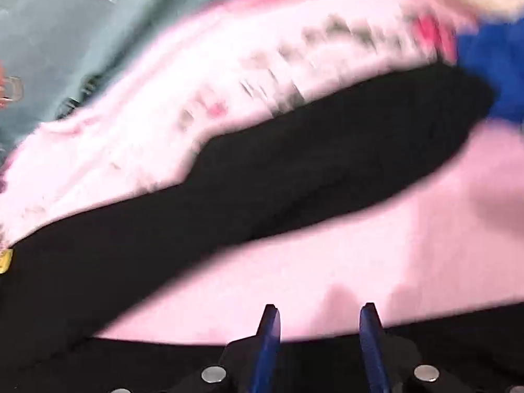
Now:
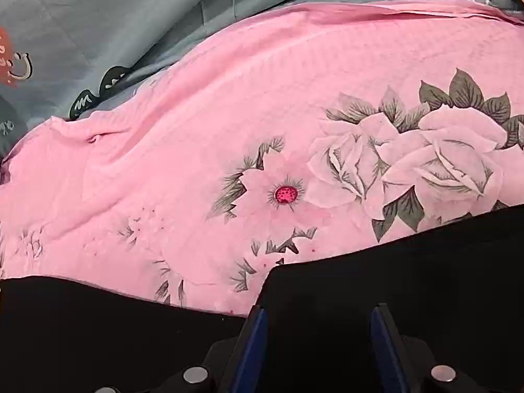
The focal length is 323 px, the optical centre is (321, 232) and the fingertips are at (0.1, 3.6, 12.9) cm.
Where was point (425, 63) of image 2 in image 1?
[313, 20]
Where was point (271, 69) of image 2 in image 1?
[205, 50]
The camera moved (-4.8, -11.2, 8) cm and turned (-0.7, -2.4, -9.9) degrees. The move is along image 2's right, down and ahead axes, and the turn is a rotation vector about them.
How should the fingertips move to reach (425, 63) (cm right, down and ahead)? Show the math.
Same point in image 1: (313, 20)
Lens distortion: too large to triangulate
Depth ≈ 25.4 cm
Right of the camera ≈ 9.5 cm
Down from the camera ≈ -15.3 cm
Offset = (right, down, depth) - fingertips = (9.5, -15.3, 25.4) - (0.1, 3.6, 12.9) = (9.4, -18.9, 12.5) cm
If I closed now, would that point be between the fingertips? no
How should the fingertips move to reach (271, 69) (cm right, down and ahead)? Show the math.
Same point in image 1: (205, 50)
Lens distortion: too large to triangulate
Depth ≈ 28.7 cm
Right of the camera ≈ -4.9 cm
Down from the camera ≈ -16.1 cm
Offset = (right, down, depth) - fingertips = (-4.9, -16.1, 28.7) - (0.1, 3.6, 12.9) = (-5.0, -19.7, 15.8) cm
If I closed now, would that point be between the fingertips? no
